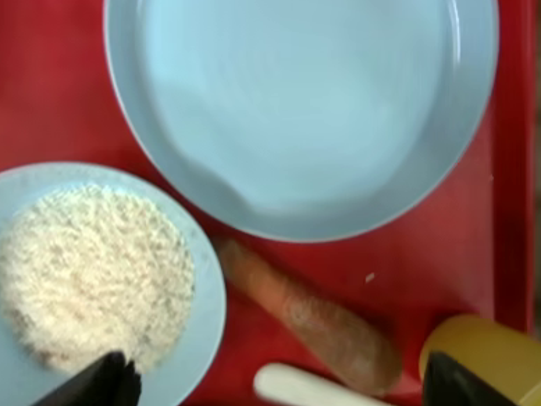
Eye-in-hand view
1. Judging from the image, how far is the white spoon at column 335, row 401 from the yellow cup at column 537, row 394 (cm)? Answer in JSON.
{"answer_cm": 10.9}
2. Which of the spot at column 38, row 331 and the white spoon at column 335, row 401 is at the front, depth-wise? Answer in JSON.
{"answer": "spot at column 38, row 331"}
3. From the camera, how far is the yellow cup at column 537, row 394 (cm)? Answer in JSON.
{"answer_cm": 18.5}
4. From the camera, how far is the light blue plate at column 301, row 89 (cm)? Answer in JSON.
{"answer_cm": 22.3}
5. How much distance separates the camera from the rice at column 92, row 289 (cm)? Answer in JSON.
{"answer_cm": 20.5}
